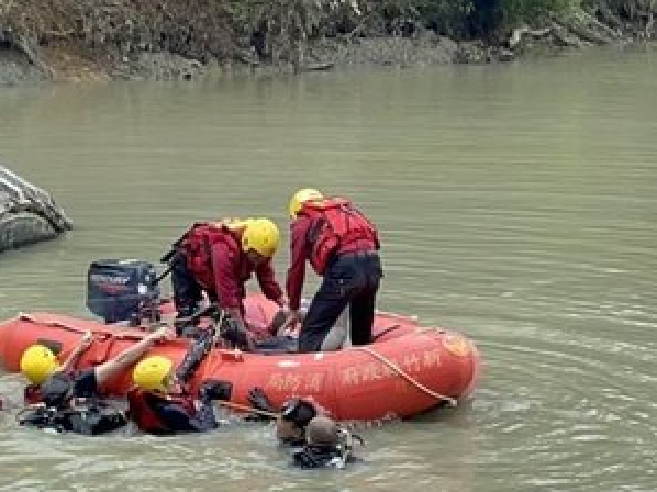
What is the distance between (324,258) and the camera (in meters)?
10.9

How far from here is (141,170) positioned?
2042 centimetres

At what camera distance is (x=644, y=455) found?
9.86 m

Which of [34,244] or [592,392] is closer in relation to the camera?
[592,392]

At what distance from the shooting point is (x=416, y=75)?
34.0 meters

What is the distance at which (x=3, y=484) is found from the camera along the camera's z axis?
9.39 meters

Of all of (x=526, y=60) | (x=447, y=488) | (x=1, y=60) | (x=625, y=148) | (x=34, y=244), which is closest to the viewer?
(x=447, y=488)

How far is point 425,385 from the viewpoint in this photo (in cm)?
1049

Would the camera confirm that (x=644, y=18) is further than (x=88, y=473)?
Yes

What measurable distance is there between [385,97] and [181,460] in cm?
1994

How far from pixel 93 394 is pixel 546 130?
14982 millimetres

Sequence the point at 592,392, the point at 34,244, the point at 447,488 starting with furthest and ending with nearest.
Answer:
the point at 34,244 → the point at 592,392 → the point at 447,488

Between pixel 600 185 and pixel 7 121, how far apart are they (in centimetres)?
923

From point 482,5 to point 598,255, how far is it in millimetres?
24128

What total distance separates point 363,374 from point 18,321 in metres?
2.63

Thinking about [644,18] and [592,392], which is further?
[644,18]

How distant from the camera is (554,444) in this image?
1009cm

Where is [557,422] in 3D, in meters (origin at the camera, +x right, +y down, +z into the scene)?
(1.31, 1.02, 10.51)

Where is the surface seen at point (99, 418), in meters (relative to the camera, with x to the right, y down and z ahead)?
(-1.27, 0.96, 10.30)

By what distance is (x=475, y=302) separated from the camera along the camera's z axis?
538 inches

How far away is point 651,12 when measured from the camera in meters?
44.5

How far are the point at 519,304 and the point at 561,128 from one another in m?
11.8

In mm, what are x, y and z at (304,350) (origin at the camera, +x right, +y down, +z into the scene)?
(-144, 628, 11049)
